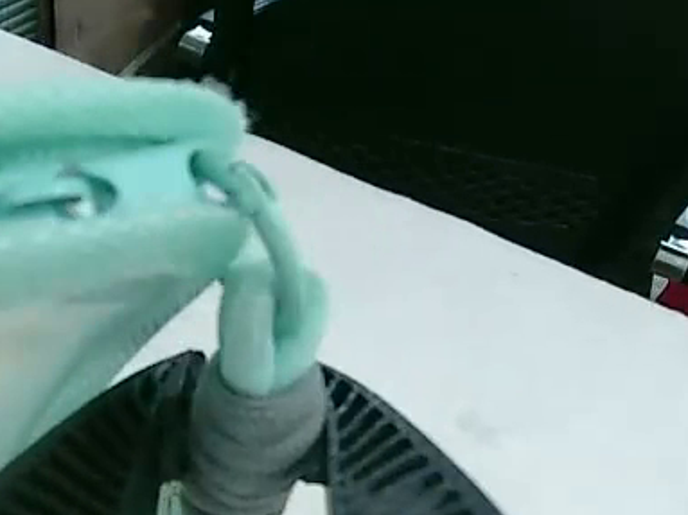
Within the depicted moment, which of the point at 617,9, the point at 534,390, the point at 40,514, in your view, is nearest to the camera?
the point at 40,514

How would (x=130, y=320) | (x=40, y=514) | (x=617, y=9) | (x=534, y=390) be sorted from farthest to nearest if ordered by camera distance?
(x=617, y=9) > (x=534, y=390) > (x=130, y=320) > (x=40, y=514)

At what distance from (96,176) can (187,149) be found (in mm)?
13

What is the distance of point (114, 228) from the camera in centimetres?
10.2

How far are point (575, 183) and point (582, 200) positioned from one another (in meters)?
0.016

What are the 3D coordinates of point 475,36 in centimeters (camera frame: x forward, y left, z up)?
(59.2, -9.4, 15.9)

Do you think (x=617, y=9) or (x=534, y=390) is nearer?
(x=534, y=390)

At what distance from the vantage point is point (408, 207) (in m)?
0.464

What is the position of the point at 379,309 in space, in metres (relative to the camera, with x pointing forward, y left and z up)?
(0.387, -0.017, -0.025)

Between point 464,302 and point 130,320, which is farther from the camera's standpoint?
point 464,302

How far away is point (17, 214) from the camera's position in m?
0.102

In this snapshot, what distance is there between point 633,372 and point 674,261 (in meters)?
0.371

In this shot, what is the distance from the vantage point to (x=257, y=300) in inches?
4.39

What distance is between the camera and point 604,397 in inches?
15.19

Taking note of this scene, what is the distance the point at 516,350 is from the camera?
394mm

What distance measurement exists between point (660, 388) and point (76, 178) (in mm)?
359

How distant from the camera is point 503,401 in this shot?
364mm

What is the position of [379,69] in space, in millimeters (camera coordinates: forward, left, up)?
(640, -28, 148)

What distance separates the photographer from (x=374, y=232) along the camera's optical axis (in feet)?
1.429

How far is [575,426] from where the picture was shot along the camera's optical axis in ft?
1.200

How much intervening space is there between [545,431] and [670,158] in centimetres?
33.5

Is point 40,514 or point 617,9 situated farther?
point 617,9

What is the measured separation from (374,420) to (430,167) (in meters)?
0.575
